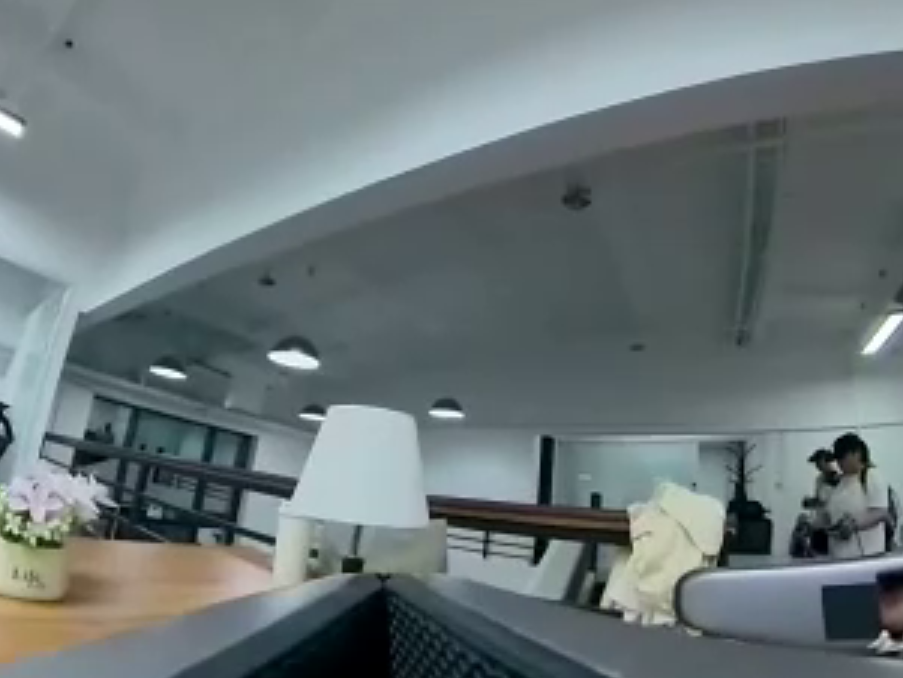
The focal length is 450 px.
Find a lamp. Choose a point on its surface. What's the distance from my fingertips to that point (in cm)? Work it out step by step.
Where the fingertips would meet: pixel (420, 560), depth ~ 11.0 cm
Lamp: pixel (361, 475), depth ~ 60.8 cm
Ahead = object depth - fingertip depth = 60.8 - 11.0 = 49.8 cm
Right of the fingertips ~ -4.7 cm
Down from the fingertips ~ 11.6 cm
Straight-line distance = sqrt(ahead**2 + right**2 + down**2) = sqrt(49.8**2 + (-4.7)**2 + 11.6**2) = 51.3 cm
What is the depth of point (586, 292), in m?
4.39
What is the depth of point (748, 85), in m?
1.00
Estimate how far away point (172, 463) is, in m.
2.03
